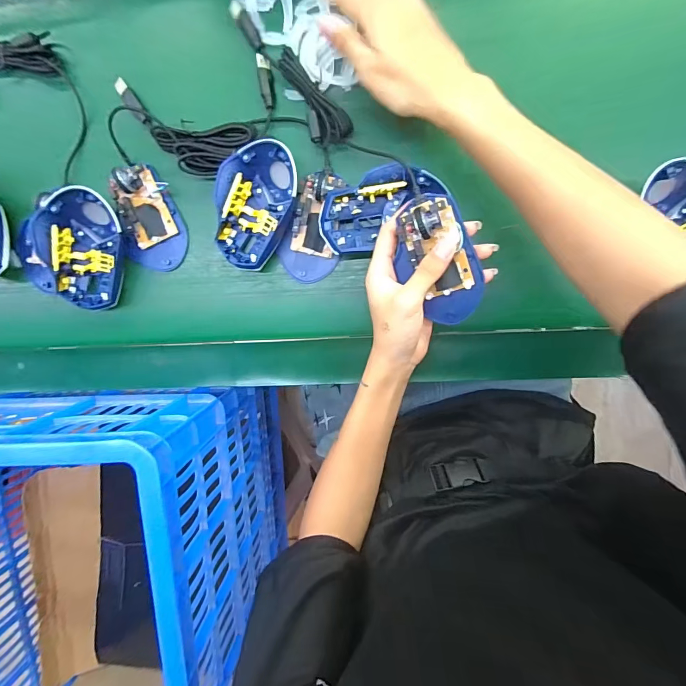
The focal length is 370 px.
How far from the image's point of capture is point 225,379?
410mm

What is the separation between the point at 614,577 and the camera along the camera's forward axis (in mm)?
235

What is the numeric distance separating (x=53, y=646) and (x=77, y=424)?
2.040 ft

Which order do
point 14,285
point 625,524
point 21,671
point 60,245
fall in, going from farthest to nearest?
point 21,671 → point 14,285 → point 60,245 → point 625,524

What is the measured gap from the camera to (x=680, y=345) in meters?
0.23

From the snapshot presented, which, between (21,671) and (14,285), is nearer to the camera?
(14,285)

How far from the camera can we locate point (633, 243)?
10.18 inches

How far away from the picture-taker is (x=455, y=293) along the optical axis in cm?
32.8

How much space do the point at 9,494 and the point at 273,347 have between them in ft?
1.91

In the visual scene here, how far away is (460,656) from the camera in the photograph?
22.5cm

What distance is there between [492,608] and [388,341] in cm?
20.9

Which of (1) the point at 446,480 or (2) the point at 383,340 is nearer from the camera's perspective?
(2) the point at 383,340

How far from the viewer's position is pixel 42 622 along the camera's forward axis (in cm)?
65.6

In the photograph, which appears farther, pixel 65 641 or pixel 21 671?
pixel 65 641

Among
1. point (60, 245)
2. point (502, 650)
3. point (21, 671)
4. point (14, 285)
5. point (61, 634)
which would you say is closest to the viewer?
point (502, 650)

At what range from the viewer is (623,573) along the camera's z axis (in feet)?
0.77

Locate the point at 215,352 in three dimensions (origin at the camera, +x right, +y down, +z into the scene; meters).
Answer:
(-0.140, 0.010, 0.403)

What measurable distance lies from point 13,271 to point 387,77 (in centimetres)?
44.0

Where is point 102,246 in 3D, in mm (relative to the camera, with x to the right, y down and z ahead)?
(-251, -101, 383)

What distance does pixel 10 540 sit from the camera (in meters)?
0.61

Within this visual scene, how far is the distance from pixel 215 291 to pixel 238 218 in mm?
87

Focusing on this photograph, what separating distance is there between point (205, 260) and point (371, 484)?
0.989ft

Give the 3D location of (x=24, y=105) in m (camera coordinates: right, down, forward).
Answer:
(-0.357, -0.266, 0.411)
